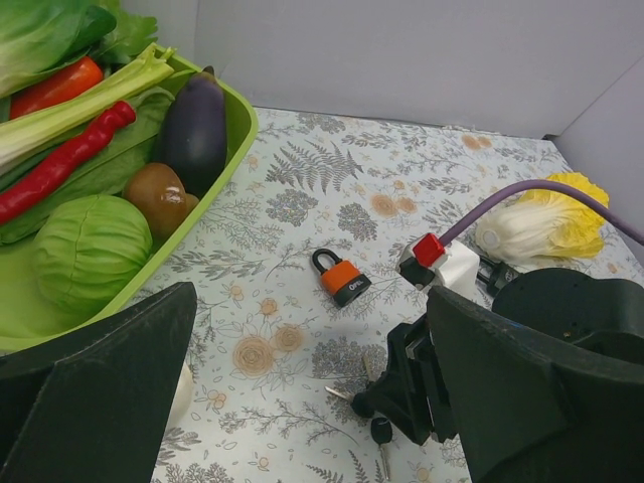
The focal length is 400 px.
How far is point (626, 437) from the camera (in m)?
0.06
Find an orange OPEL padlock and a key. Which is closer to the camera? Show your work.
Orange OPEL padlock: pixel (343, 281), depth ≈ 44.0 cm
Key: pixel (380, 427), depth ≈ 38.3 cm
Compare the depths: 38.3 < 44.0
Answer: key
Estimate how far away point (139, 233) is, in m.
0.32
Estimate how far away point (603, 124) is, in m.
0.79
